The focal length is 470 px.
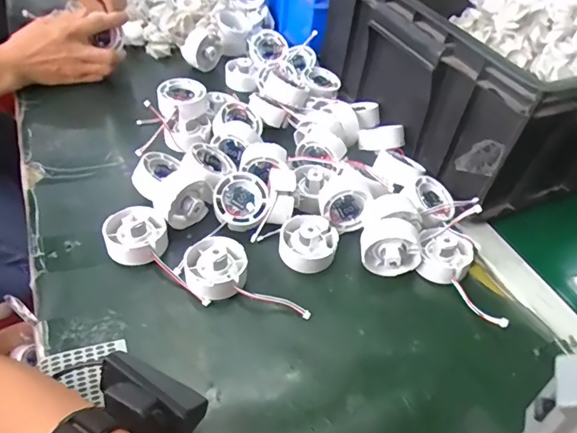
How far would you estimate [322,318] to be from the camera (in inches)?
16.08

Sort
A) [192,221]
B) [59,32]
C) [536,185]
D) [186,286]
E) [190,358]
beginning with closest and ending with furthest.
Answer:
[190,358]
[186,286]
[192,221]
[536,185]
[59,32]

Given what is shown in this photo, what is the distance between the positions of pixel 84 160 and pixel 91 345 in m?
0.256

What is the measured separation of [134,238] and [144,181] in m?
0.066

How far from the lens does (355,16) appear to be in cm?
58.2

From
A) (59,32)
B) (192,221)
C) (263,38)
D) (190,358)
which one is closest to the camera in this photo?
(190,358)

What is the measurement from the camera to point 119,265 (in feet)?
1.389

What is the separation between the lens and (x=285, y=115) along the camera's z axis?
57.8cm

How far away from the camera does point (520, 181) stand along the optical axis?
0.506 meters

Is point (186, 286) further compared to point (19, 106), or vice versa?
point (19, 106)

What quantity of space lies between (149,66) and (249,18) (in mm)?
184

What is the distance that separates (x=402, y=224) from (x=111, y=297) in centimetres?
26.7

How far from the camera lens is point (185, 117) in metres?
0.543

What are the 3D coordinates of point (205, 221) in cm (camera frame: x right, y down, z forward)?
(-8.5, 0.6, 48.0)

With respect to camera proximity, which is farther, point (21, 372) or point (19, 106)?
point (19, 106)

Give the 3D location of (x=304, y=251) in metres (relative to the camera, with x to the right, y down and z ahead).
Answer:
(0.015, 0.033, 0.440)

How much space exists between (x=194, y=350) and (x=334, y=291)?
0.455 feet

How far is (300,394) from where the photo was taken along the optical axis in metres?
0.350

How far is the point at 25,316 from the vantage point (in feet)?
1.247

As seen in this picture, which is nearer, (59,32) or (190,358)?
(190,358)

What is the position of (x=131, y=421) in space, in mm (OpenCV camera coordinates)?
(-91, 120, 272)

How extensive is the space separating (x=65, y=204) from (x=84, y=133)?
152 mm

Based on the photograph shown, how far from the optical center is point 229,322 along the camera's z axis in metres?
0.400
